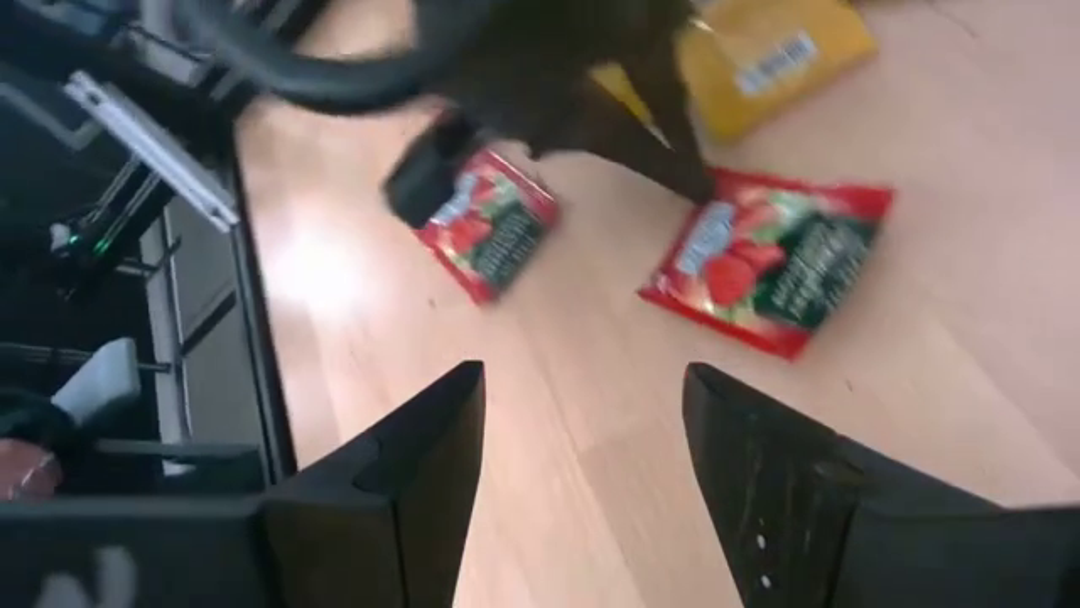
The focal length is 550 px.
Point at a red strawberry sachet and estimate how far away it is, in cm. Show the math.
Location: (755, 276)
Endpoints: (695, 211), (852, 283)
Size in the image = √((852 − 695)² + (283 − 211)²) = 173 px
Physical size ≈ 6.6 cm
Distance from the camera = focal length × physical size / size in the image = 550 × 6.6 / 173 = 21.0 cm
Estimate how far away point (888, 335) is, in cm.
18.5
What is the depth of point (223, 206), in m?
0.443
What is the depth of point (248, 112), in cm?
48.2
